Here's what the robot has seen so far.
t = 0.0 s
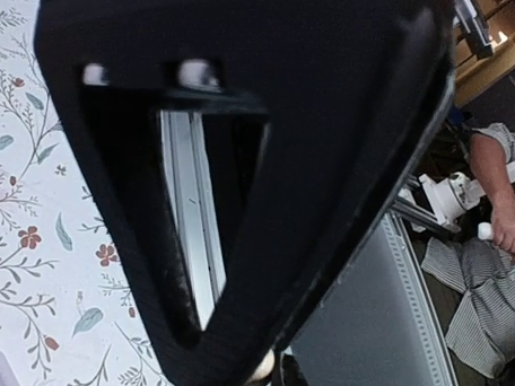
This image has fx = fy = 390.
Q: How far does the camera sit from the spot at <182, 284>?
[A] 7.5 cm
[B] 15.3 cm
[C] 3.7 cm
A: A
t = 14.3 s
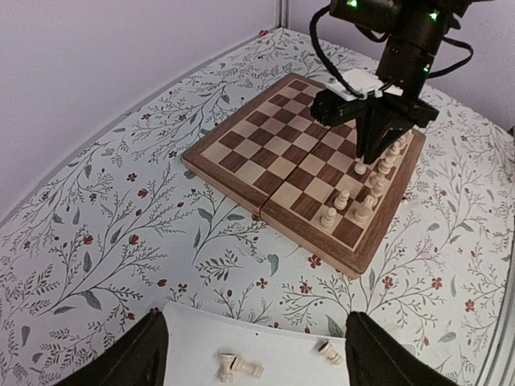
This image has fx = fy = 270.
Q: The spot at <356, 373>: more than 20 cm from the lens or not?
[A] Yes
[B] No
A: B
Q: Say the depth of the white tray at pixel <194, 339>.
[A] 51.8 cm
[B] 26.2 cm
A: B
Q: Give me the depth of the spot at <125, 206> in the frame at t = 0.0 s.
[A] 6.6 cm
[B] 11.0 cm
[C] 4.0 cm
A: A
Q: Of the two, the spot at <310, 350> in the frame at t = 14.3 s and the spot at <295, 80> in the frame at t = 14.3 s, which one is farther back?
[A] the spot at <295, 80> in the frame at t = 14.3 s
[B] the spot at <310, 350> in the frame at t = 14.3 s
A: A
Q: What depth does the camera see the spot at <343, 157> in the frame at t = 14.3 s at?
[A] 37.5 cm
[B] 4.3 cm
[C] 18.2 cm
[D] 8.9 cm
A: A
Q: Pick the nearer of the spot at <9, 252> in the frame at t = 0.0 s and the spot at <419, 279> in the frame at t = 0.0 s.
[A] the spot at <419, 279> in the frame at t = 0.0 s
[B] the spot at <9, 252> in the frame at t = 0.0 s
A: B
